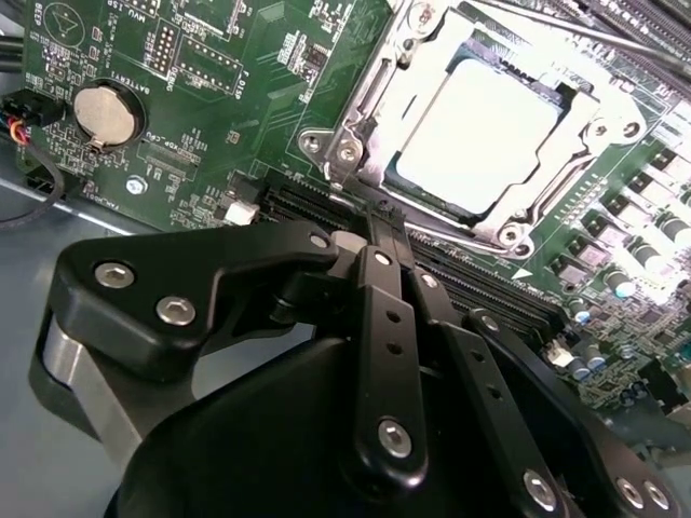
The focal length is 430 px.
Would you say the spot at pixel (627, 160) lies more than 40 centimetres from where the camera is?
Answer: no
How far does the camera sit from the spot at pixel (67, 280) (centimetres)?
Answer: It's roughly 7 centimetres from the lens.
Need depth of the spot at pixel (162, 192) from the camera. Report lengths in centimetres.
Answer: About 16 centimetres from the camera.
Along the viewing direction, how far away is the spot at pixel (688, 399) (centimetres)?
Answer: 19 centimetres, roughly.
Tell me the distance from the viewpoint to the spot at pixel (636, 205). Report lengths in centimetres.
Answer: The depth is 15 centimetres.
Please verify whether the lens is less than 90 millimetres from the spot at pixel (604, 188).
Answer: no
